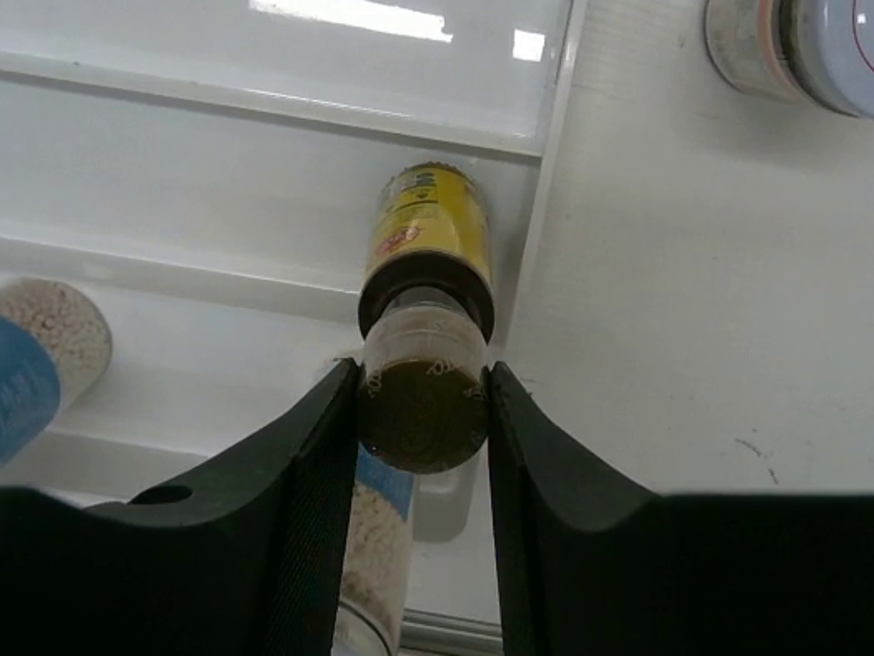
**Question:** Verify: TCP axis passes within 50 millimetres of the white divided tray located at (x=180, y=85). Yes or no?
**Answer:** no

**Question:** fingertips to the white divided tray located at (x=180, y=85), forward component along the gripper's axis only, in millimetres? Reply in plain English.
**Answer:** Depth-wise, along the approach, the white divided tray located at (x=180, y=85) lies in front of the fingers by 150 millimetres.

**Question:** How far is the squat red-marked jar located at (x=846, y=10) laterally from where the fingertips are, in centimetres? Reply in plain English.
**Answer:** Lining my fingers up with the squat red-marked jar located at (x=846, y=10) takes a sideways move of 10 centimetres right.

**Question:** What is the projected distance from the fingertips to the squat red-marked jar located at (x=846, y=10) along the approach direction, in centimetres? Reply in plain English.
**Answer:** The approach-axis offset between the TCP and the squat red-marked jar located at (x=846, y=10) is 8 centimetres.

